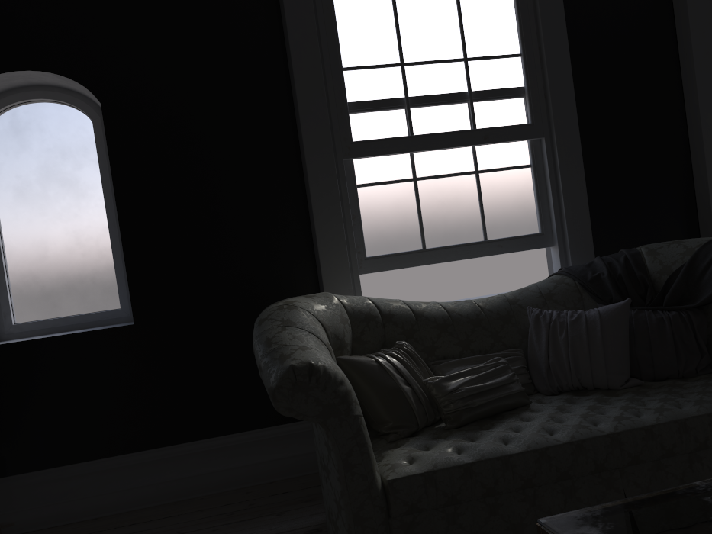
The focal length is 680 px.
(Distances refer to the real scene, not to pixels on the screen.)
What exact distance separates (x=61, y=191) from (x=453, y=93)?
2.55 metres

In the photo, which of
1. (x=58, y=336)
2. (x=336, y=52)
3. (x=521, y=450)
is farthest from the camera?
(x=336, y=52)

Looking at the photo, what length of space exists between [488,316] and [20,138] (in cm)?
303

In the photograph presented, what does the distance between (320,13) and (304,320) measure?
2.08 meters

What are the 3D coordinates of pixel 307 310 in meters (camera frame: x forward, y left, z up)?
(3.22, 0.23, -0.21)

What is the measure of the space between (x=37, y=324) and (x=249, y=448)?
1.51 meters

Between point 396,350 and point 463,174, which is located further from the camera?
point 463,174

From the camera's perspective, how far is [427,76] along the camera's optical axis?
170 inches

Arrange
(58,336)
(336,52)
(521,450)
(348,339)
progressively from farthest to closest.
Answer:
(336,52), (58,336), (348,339), (521,450)

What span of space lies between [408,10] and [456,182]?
1122 mm

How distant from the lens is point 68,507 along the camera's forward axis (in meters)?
3.84

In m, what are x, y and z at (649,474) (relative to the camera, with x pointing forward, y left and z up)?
(2.87, -1.24, -0.88)

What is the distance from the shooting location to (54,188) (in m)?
4.20

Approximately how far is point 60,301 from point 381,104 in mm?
2359

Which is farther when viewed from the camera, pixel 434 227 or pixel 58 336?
pixel 434 227

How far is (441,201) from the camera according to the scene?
4394 mm

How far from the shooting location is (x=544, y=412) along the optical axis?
3.17 m

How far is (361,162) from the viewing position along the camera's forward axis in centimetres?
428

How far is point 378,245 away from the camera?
14.1 feet

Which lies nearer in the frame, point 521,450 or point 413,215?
point 521,450

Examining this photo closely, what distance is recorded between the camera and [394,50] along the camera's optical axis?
14.0 feet

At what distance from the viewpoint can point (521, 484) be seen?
9.00 feet

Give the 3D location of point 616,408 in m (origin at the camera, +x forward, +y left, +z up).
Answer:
(3.09, -1.19, -0.64)
